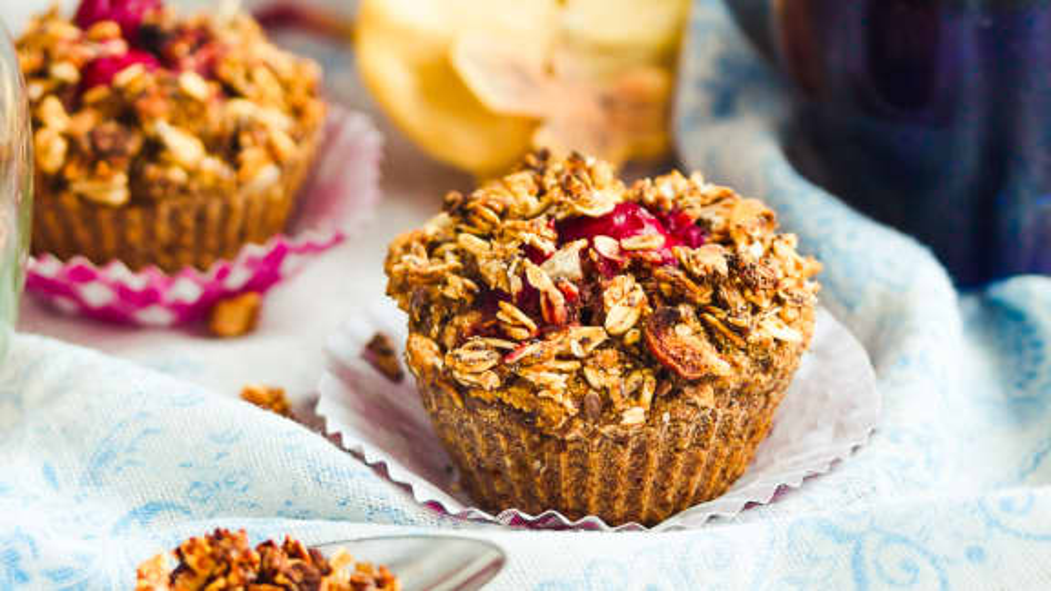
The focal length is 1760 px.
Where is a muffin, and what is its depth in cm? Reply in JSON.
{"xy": [601, 336], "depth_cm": 26.8}
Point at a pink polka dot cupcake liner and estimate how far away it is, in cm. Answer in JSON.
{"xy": [252, 265], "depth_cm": 34.7}
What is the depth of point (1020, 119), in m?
0.331
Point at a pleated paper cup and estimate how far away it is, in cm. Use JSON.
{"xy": [597, 464], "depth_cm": 27.4}
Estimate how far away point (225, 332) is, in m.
0.346
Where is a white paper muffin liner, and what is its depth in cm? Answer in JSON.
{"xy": [427, 471], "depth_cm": 29.9}
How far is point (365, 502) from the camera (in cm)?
27.8
